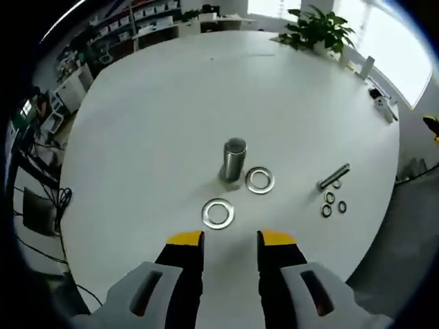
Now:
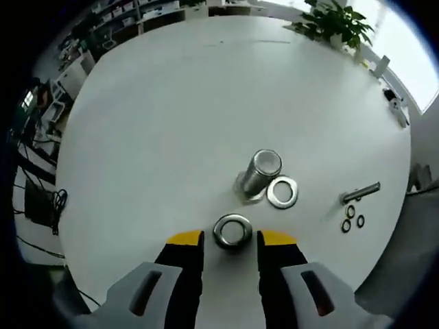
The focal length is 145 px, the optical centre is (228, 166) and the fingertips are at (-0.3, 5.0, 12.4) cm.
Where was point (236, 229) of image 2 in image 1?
[221, 212]
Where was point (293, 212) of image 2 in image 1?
[272, 198]
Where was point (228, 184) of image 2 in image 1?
[213, 174]
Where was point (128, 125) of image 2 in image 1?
[129, 132]
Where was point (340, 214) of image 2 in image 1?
[319, 199]
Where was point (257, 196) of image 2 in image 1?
[237, 182]
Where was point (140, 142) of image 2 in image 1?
[140, 146]
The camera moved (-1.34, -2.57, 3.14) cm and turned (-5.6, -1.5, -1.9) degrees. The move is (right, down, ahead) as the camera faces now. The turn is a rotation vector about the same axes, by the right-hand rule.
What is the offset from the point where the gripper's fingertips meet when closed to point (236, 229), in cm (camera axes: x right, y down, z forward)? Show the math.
Same point in image 1: (221, 212)
Lens distortion: too large to triangulate
Depth by eye: about 13.0 cm
Right of the camera: about 0.8 cm
Down from the camera: about 6.0 cm
From the fingertips = (right, down, depth) - fingertips = (0.8, 6.0, 13.0) - (-0.3, 5.0, 12.4) = (1.1, 1.0, 0.6) cm
Would closing now pinch that exact spot? maybe
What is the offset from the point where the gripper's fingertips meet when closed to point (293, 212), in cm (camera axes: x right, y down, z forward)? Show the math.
Same point in image 1: (272, 198)
Lens distortion: too large to triangulate
Depth by eye: about 13.6 cm
Right of the camera: about 6.9 cm
Down from the camera: about 4.8 cm
From the fingertips = (right, down, depth) - fingertips = (6.9, 4.8, 13.6) - (-0.3, 5.0, 12.4) = (7.2, -0.2, 1.2) cm
Would closing now pinch that exact spot? no
